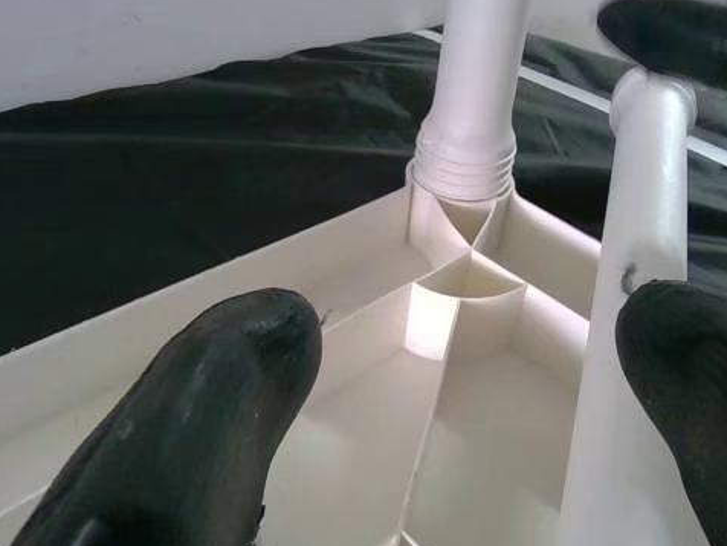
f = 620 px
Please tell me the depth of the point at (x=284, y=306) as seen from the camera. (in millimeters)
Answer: About 90 mm
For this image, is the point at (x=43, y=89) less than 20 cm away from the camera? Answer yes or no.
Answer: No
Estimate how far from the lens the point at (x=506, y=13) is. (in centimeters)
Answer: About 27.3 cm
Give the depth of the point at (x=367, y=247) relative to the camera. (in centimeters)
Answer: About 33.3 cm
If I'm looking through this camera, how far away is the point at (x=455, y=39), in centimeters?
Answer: About 28.7 cm
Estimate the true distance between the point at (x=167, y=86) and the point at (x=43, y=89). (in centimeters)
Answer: About 8.9 cm
